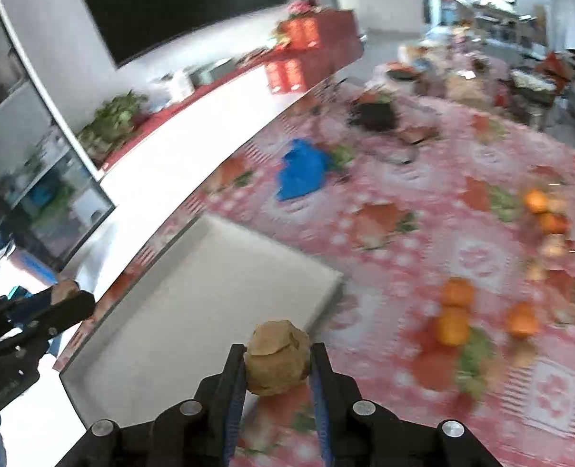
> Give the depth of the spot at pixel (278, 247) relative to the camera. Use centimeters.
31.5 centimeters.
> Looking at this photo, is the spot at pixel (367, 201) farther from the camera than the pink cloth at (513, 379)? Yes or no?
Yes.
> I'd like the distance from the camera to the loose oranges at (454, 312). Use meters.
0.223 meters.
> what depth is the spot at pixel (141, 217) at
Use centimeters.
142.1 centimeters.
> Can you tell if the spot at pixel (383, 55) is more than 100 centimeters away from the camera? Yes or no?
Yes.
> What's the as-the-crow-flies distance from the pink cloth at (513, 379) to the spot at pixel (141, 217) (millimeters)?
1595 millimeters.
